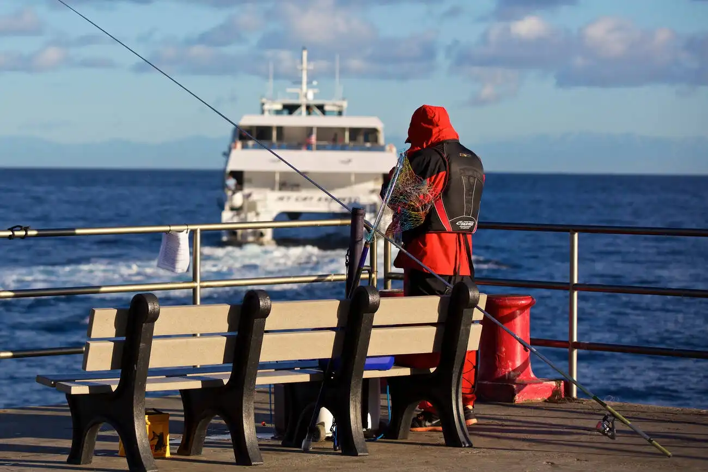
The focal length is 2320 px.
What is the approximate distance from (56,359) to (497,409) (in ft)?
69.4

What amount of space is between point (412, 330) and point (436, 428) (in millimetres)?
1473

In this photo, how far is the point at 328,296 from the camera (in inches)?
2297

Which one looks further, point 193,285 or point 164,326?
point 193,285

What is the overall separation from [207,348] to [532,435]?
2655 millimetres

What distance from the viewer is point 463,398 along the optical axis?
12492 mm

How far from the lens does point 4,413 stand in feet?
44.5

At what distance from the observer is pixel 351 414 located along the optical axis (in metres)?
10.9

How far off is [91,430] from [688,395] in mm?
21908

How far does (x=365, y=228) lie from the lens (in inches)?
456

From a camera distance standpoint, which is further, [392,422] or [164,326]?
[392,422]

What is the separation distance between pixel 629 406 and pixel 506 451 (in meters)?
2.84

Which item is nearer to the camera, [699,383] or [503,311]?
[503,311]

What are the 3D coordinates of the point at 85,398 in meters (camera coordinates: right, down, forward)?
(-1.20, 0.72, 10.35)

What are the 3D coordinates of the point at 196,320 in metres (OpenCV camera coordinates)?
(-0.67, 0.36, 9.88)

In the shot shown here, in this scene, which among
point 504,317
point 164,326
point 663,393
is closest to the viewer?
point 164,326

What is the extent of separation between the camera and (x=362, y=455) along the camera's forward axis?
11.0 m

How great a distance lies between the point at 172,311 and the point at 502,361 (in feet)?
15.8

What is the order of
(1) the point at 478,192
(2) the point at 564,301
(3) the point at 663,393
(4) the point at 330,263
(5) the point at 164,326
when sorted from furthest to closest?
(4) the point at 330,263 → (2) the point at 564,301 → (3) the point at 663,393 → (1) the point at 478,192 → (5) the point at 164,326

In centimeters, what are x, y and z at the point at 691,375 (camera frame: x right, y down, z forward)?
(509, 211, 3500)

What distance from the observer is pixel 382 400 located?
14.4 metres

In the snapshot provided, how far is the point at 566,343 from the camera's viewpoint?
14344mm

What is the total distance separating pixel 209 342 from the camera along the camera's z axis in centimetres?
1015
